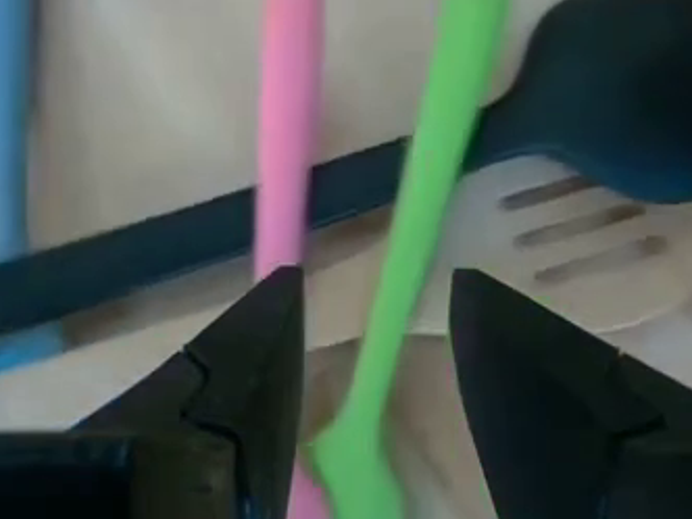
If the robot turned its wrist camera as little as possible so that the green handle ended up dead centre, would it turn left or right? right
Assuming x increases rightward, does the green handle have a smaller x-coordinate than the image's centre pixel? no
